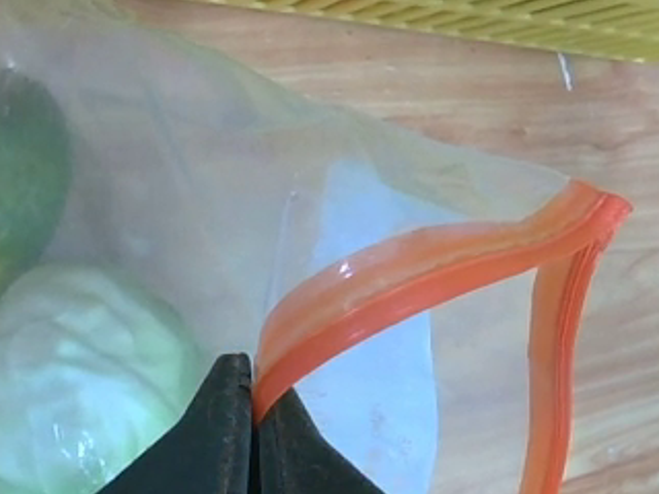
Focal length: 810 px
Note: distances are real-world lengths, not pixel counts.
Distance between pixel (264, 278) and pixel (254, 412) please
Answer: 25.1 cm
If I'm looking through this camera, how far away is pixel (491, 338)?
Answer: 42.9 cm
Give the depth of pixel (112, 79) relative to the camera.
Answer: 34.3 cm
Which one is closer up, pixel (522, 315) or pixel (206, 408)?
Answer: pixel (206, 408)
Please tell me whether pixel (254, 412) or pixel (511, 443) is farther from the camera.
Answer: pixel (511, 443)
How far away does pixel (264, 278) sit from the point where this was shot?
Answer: 36.7 cm
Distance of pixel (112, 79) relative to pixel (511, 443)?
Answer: 27.5 cm
